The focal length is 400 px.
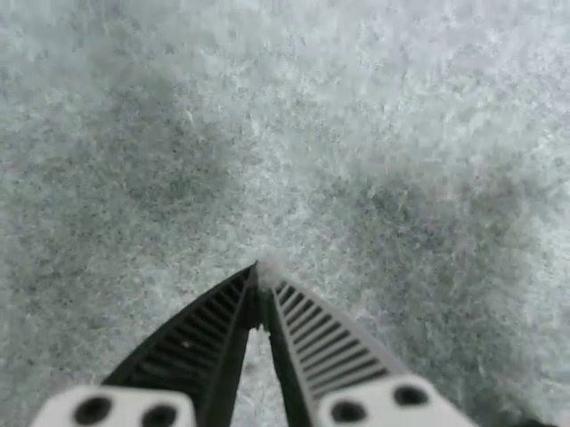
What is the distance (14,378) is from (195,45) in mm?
190

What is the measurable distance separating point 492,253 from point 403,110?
3.65 inches

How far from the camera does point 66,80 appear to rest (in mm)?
216

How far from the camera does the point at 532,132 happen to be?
0.24 metres

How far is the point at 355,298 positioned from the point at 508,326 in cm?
8.0

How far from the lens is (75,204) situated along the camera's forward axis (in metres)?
0.20

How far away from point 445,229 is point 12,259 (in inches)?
8.53

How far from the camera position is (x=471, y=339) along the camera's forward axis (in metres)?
0.20

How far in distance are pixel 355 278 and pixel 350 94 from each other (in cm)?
10.6

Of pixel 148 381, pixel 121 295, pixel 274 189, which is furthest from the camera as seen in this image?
pixel 274 189

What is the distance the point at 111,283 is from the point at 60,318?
0.088 ft

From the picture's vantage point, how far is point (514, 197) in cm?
22.5

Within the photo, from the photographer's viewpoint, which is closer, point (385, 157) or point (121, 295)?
point (121, 295)

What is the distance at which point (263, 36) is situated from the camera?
237 millimetres

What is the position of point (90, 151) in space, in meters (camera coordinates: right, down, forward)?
(-0.101, -0.032, 0.208)

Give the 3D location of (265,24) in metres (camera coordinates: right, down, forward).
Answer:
(-0.012, -0.112, 0.239)

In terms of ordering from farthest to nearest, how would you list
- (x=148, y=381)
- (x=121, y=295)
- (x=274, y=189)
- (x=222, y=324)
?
(x=274, y=189), (x=121, y=295), (x=222, y=324), (x=148, y=381)

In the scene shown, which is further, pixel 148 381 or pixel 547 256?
pixel 547 256

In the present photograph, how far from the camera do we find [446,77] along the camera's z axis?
242mm

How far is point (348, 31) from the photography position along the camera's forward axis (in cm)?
24.4

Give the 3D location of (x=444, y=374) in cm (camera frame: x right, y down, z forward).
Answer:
(7.7, 7.9, 19.6)

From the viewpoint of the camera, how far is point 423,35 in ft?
0.82

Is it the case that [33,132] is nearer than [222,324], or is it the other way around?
[222,324]
